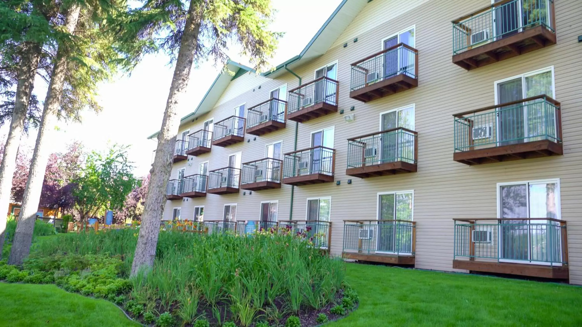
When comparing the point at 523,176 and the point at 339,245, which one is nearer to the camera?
the point at 523,176

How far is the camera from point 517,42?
11.4 metres

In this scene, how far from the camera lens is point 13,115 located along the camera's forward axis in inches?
555

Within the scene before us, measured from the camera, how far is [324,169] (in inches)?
700

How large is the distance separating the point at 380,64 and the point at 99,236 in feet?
37.5

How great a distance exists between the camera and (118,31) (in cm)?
1182

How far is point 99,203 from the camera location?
102ft

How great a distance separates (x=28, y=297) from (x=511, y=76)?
1282 cm

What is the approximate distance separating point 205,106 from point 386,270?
65.7 ft

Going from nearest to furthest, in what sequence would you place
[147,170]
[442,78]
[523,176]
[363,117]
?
1. [523,176]
2. [442,78]
3. [363,117]
4. [147,170]

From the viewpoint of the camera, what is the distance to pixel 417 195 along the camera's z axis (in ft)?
45.4

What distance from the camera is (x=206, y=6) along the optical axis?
11391 millimetres

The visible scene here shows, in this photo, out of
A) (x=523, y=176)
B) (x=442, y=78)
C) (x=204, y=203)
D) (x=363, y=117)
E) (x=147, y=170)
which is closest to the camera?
(x=523, y=176)

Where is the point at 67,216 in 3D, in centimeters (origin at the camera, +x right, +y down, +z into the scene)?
(-1681, 400, 3209)

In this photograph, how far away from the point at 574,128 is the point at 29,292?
41.5ft

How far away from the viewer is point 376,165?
1432 centimetres

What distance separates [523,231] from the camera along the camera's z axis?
10469mm

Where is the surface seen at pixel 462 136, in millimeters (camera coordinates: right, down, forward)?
(4942, -777, 12359)

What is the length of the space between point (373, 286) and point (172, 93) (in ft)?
21.9

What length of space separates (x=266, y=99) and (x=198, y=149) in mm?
6481

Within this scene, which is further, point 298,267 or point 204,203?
point 204,203

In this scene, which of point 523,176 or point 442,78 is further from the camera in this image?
point 442,78

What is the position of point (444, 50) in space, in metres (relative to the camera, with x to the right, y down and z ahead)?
(5.08, -3.73, 14.10)
